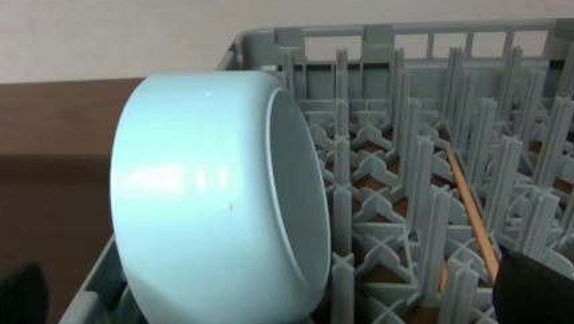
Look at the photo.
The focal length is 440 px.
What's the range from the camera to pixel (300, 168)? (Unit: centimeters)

~17.3 centimeters

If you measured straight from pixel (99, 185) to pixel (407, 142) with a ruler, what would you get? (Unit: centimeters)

~28.4 centimeters

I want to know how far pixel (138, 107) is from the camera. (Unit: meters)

~0.149 meters

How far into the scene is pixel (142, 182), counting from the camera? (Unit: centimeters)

~13.5 centimeters

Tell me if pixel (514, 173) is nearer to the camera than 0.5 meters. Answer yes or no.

Yes

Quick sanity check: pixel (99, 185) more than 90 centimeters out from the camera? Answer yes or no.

No

